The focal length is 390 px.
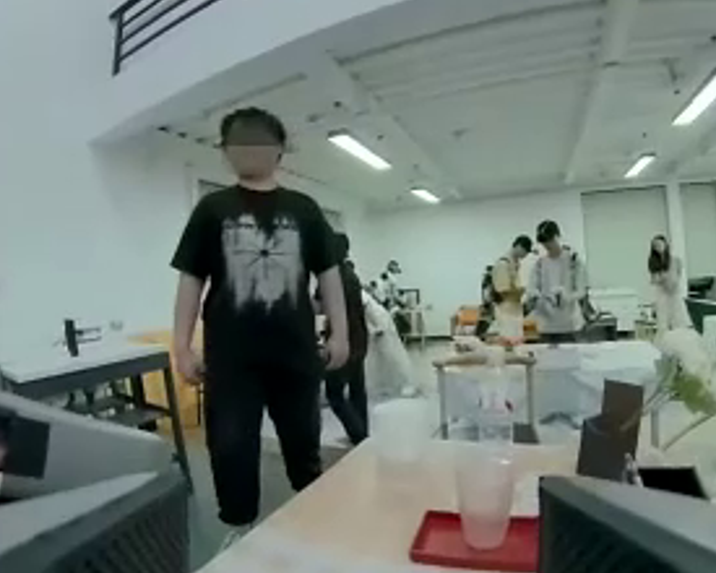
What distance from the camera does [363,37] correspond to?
75.14 inches

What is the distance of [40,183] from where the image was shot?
7.673 ft

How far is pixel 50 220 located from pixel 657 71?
496.1 cm

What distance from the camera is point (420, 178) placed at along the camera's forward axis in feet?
16.76

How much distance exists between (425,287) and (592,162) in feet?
9.67

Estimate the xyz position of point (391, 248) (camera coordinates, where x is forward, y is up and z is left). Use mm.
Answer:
(5792, 559, -504)

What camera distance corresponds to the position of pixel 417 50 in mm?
2471

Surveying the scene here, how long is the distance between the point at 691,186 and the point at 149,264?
6856mm

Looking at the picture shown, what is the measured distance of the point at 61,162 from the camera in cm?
248.2

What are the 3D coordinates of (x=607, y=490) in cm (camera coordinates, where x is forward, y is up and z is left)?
(6.5, -4.0, -4.9)

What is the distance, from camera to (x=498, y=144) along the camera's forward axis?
4397 millimetres

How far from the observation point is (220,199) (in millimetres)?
1130

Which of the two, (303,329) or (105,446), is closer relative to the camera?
(105,446)

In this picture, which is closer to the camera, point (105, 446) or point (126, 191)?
point (105, 446)

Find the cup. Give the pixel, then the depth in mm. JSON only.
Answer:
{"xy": [488, 498], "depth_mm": 439}

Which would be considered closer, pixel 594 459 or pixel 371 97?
pixel 594 459

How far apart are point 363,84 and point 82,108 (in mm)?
2284

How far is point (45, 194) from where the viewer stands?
2.38 meters
